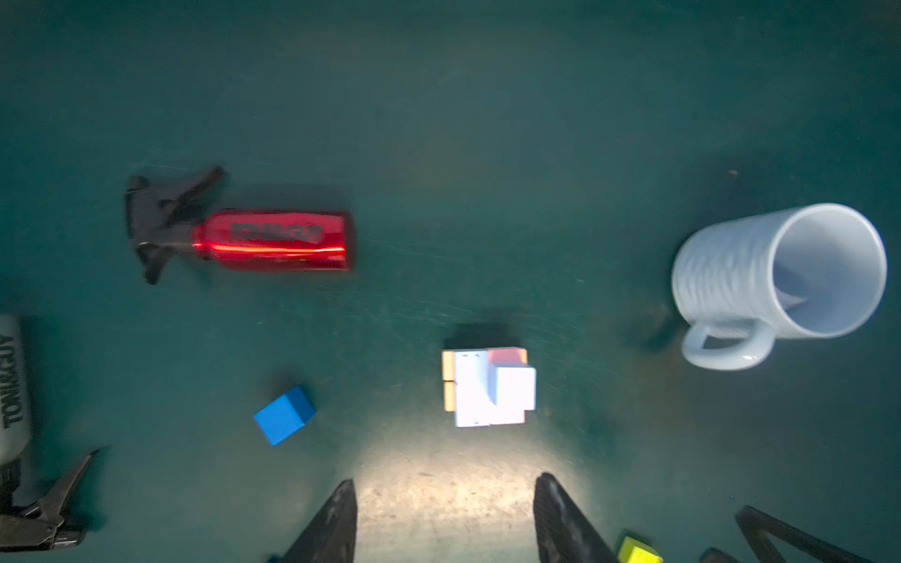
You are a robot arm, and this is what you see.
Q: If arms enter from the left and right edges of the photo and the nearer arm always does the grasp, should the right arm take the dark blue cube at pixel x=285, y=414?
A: no
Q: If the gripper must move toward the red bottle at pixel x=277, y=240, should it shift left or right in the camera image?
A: left
